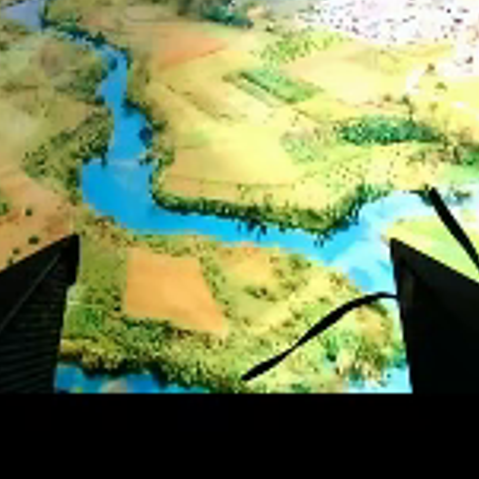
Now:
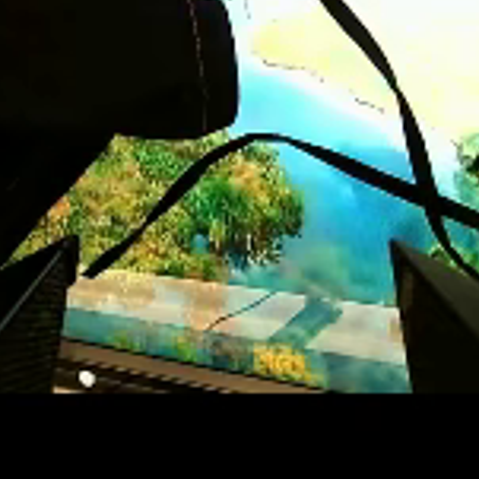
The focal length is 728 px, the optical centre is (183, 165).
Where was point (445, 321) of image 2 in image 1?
on the gripper
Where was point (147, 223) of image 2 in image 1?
[290, 346]
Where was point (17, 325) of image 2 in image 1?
on the gripper
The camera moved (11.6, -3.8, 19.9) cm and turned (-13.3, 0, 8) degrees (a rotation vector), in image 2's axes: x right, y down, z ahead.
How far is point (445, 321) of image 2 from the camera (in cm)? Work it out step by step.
In image 1: it moves with the camera, so can't triangulate
Estimated depth ~ 13.8 cm
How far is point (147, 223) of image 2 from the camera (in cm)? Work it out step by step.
In image 1: (290, 346)
Lens distortion: small
With the camera's turn undone = (290, 346) rotated by (13.3, 0, -8) degrees = (299, 158)
Disparity in x = 299 - 147 = 152 px
Pixels from centre = 299 - 183 = 116 px
Depth = (focal length * move right - pixels from centre * move ahead) / disparity = (728 * 11.6 - 116 * 19.9) / 152 = (8444.8 - 2308.4) / 152 = 6136.4 / 152 = 40.4 cm
